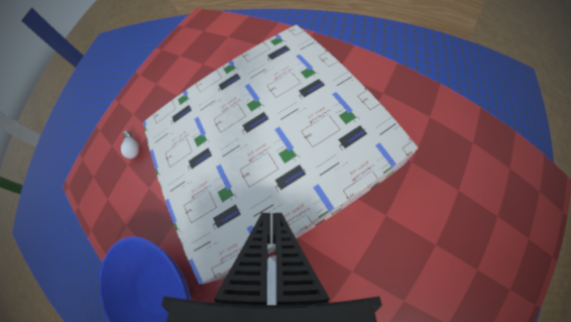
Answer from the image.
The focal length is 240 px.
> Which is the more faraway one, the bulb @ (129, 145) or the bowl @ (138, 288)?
the bulb
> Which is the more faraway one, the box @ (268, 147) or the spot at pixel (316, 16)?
the spot at pixel (316, 16)
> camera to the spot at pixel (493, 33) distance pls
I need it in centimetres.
103.5 cm
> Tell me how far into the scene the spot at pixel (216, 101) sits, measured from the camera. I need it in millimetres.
214 mm
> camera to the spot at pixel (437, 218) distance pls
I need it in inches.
7.2 in
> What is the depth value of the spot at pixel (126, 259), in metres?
0.202 m
